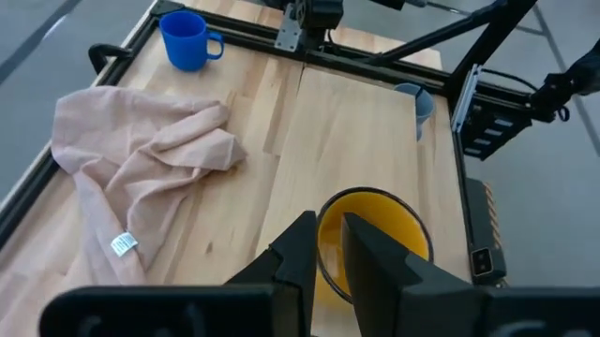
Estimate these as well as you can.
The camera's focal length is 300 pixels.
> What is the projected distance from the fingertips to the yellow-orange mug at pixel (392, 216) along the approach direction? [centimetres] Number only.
17.7
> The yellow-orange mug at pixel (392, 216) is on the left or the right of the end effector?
right
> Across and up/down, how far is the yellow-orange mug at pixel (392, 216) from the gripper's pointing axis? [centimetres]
8.0 to the right and 9.2 down
